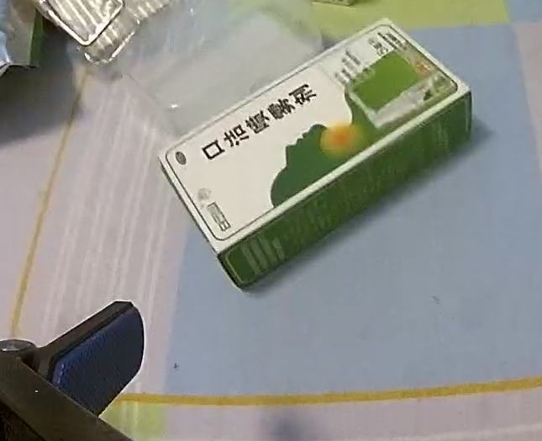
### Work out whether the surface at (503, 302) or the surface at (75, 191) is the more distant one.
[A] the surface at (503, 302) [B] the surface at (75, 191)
[B] the surface at (75, 191)

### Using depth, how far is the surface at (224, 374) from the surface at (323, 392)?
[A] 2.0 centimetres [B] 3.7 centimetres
[B] 3.7 centimetres

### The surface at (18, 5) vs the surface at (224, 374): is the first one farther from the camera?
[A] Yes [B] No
[A] Yes

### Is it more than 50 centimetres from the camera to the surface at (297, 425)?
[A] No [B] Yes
[A] No

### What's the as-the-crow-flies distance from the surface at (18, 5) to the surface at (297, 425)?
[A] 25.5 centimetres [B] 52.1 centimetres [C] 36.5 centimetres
[A] 25.5 centimetres

